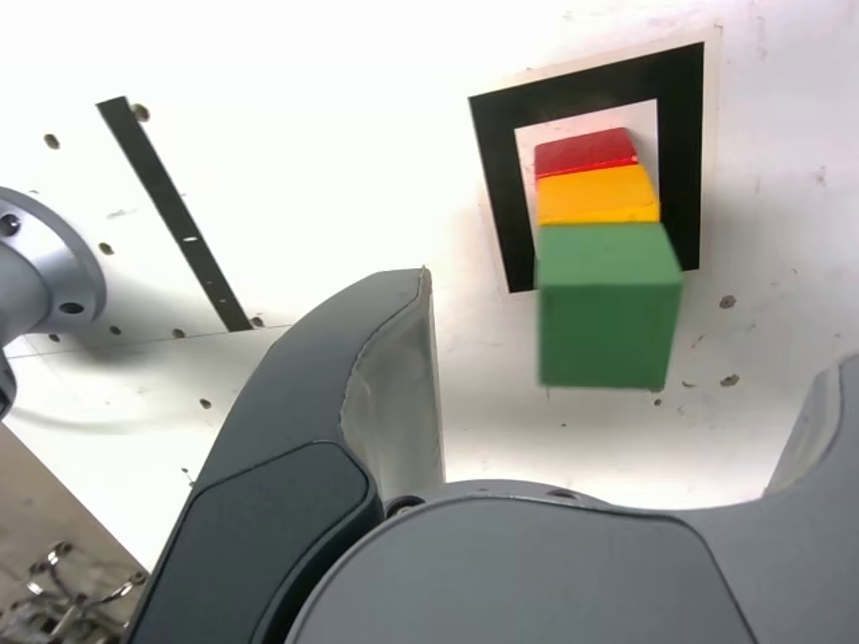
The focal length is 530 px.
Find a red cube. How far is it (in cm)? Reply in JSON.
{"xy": [584, 152], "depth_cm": 22.0}
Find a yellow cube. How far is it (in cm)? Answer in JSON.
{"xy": [596, 200], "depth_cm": 18.4}
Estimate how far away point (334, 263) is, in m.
0.30
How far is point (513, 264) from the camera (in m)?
0.28
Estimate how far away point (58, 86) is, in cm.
26.9
